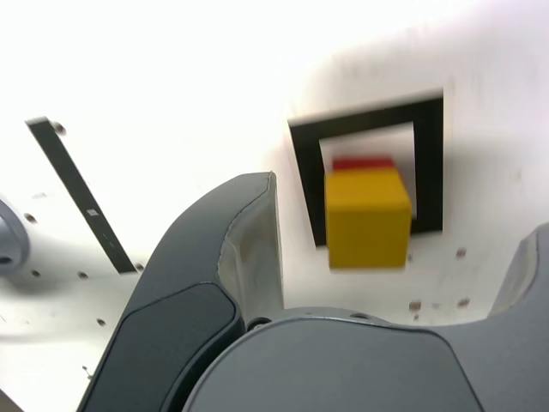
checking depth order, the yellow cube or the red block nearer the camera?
Going with the yellow cube.
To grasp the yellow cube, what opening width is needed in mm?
About 46 millimeters.
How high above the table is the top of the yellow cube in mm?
It reaches 60 millimeters.
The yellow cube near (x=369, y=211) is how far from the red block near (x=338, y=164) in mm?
Around 61 millimeters.
